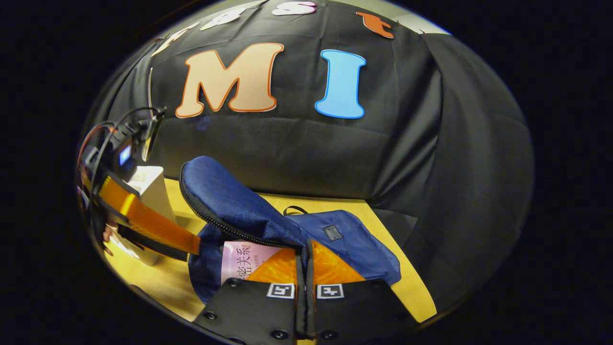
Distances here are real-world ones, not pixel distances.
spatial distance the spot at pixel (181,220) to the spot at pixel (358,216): 55.4 cm
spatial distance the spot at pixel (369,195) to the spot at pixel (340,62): 57.2 cm
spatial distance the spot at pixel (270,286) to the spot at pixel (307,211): 43.3 cm
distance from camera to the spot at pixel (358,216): 48.0 cm
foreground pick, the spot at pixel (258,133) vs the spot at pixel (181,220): the spot at pixel (181,220)
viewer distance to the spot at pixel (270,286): 6.2 cm
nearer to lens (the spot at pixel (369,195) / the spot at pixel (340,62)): the spot at pixel (340,62)
